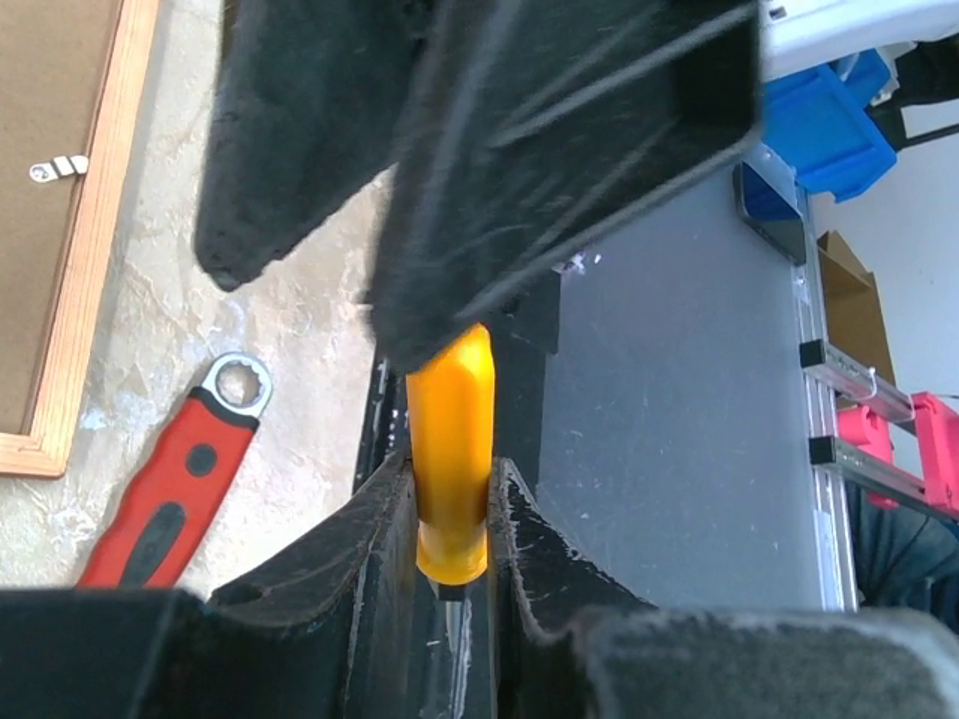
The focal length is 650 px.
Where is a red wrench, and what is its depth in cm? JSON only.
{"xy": [167, 502], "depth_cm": 26.1}
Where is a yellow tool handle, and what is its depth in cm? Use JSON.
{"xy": [451, 405], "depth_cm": 11.1}
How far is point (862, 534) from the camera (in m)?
0.973
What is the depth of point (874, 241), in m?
2.308
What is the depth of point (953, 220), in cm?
215.6
